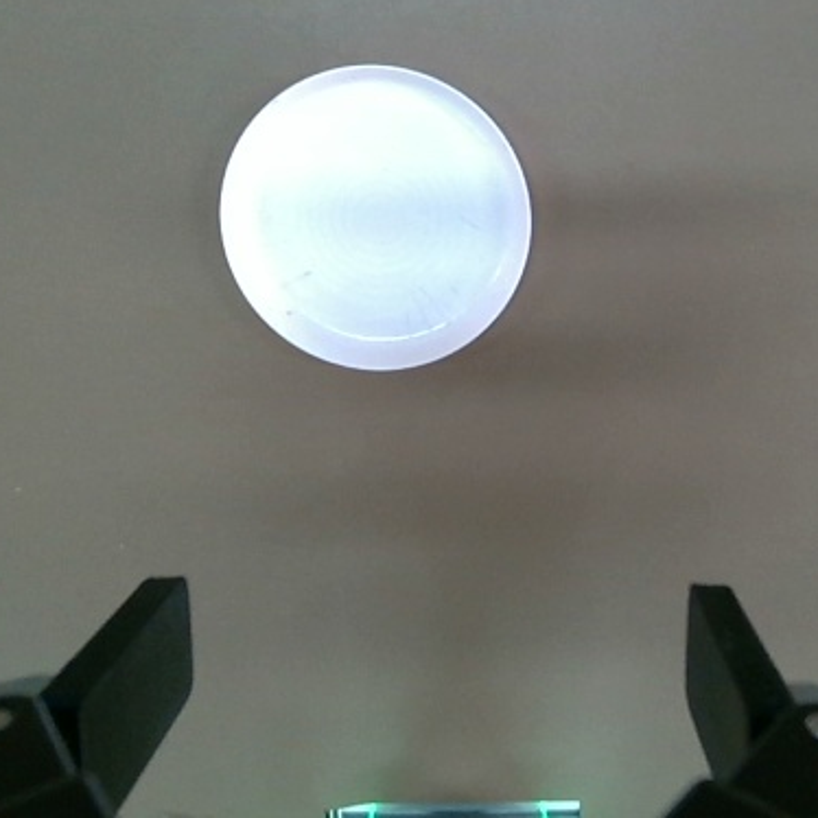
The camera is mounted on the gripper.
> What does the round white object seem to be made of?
It seems to be made of smooth, shiny plastic.
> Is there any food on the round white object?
No, there is no food on it.
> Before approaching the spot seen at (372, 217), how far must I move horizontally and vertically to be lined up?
About 2.6 inches left and 2.6 inches up.
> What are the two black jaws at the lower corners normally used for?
Gripping and picking things up
